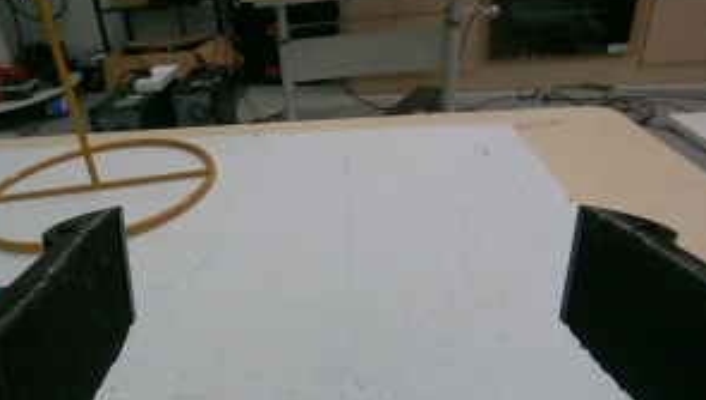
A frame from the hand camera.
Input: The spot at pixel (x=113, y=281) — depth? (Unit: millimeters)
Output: It's about 88 millimeters away.
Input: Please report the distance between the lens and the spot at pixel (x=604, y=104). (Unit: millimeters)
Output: 2344 millimeters or so.
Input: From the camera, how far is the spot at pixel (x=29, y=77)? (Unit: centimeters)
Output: Roughly 251 centimeters from the viewpoint.
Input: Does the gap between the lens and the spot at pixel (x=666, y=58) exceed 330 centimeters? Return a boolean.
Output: false
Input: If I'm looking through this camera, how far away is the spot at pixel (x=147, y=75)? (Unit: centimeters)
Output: About 168 centimeters.
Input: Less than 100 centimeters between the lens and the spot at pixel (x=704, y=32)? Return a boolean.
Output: false
